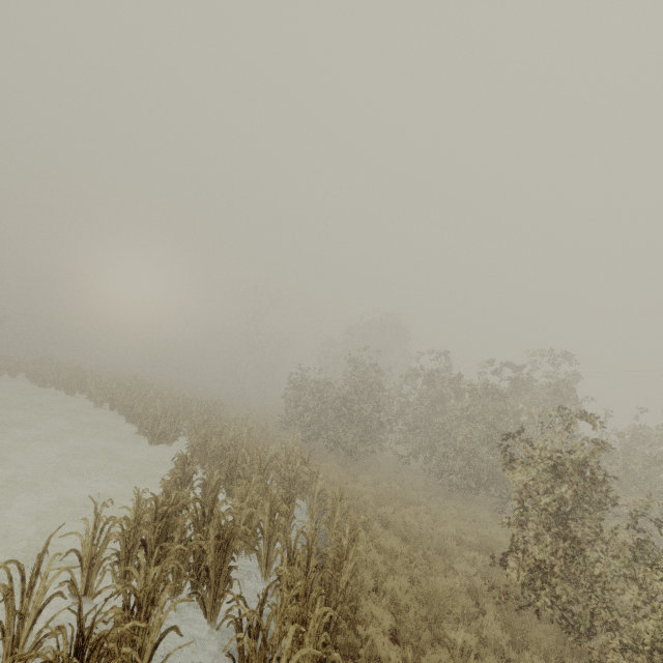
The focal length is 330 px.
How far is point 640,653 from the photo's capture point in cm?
496

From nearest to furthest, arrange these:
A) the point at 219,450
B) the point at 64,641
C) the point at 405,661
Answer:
the point at 64,641
the point at 405,661
the point at 219,450

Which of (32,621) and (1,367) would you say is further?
(1,367)

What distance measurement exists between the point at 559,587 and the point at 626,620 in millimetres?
945

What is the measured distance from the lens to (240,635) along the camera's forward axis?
12.0ft

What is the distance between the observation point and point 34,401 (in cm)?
2162

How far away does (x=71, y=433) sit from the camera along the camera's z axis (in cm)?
1638

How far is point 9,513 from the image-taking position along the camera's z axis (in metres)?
8.51

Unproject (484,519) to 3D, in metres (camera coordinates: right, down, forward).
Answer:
(5.87, 7.23, 12.74)

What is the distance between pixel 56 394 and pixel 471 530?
2835cm

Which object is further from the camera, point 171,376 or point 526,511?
point 171,376

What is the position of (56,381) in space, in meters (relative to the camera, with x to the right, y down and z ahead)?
(-20.21, 3.69, 24.36)

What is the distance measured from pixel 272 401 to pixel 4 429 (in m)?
32.3

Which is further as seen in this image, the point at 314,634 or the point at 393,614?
the point at 393,614

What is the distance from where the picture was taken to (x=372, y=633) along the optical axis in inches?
202

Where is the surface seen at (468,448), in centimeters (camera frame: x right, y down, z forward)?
(581, 493, 1403)

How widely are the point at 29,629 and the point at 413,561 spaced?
7477 mm

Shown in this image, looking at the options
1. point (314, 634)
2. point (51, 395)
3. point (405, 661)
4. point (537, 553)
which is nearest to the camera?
point (314, 634)

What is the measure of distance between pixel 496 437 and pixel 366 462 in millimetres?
7451
